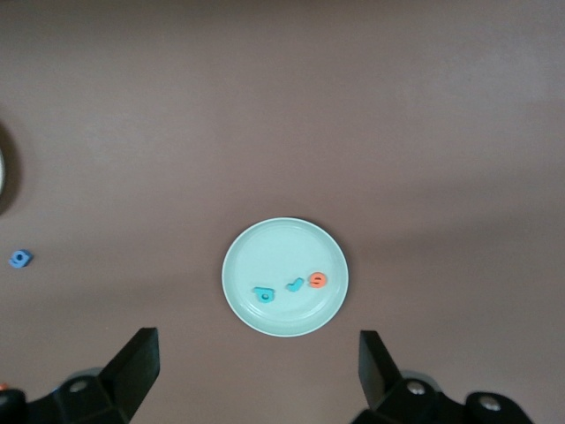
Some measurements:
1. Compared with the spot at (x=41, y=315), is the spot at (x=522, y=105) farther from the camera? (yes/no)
no
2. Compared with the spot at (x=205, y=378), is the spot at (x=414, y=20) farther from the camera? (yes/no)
no
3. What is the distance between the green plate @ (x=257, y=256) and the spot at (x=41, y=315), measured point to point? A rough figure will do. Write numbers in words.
forty centimetres
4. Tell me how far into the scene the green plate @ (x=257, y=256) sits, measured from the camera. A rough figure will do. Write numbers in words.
fifty-five centimetres
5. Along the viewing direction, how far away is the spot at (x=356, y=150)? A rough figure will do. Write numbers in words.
fifty-two centimetres
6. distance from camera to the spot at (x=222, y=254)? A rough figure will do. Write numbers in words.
fifty-six centimetres
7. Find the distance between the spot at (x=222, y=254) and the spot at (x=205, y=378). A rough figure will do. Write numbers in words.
twenty-three centimetres
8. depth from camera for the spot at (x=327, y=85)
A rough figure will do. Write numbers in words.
fifty centimetres
